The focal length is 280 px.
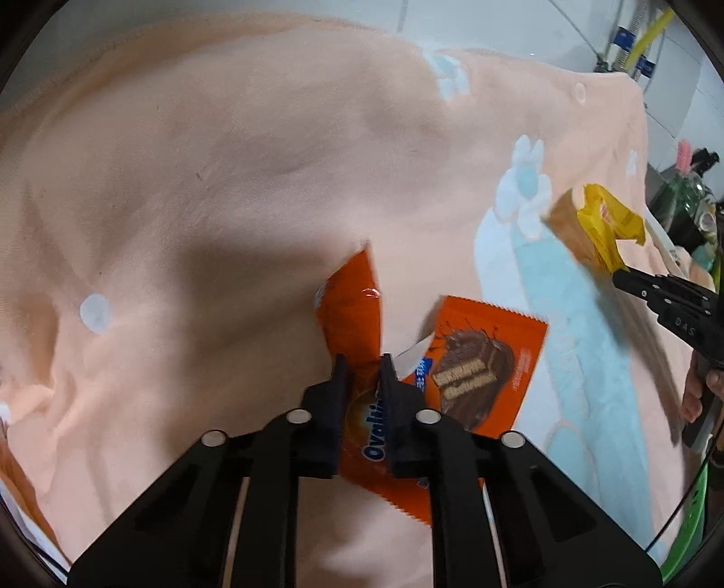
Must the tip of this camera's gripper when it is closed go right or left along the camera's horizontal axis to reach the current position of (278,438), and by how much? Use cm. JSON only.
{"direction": "left", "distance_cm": 2.4}

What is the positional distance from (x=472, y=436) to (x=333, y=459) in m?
0.04

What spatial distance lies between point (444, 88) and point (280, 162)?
0.09 meters

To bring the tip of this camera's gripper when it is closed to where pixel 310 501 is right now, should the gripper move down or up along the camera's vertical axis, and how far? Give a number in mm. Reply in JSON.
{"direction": "down", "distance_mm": 53}

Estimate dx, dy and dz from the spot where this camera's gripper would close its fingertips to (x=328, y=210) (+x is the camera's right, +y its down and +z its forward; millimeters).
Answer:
(-17, -75, 1)

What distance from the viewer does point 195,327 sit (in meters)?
0.12

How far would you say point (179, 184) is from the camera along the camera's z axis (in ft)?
0.27

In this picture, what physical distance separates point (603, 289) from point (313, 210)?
0.27 m

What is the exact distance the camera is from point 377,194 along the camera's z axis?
142mm

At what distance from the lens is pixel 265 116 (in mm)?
83

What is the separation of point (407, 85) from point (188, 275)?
0.13m

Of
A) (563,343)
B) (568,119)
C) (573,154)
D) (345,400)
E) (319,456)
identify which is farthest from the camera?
(573,154)

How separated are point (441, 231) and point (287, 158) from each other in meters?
0.11

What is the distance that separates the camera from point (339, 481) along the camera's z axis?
0.10m

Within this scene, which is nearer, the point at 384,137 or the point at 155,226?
the point at 155,226

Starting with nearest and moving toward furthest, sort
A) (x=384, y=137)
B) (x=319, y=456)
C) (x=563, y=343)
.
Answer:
(x=319, y=456) → (x=384, y=137) → (x=563, y=343)

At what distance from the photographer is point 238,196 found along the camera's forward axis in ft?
0.33

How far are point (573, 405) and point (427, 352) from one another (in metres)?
0.12

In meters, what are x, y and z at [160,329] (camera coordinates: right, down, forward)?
(-0.099, 0.018, 0.108)

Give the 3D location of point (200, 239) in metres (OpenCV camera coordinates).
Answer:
(-0.069, -0.023, 0.102)

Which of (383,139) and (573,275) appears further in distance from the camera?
(573,275)

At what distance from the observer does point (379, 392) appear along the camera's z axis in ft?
0.32

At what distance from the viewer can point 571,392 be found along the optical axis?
0.14 m

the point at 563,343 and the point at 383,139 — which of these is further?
the point at 563,343

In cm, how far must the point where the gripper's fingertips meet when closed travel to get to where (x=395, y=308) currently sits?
3.6

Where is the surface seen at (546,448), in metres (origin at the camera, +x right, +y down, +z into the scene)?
(0.105, 0.089, 0.117)

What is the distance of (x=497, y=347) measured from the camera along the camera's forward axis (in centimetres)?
11.0
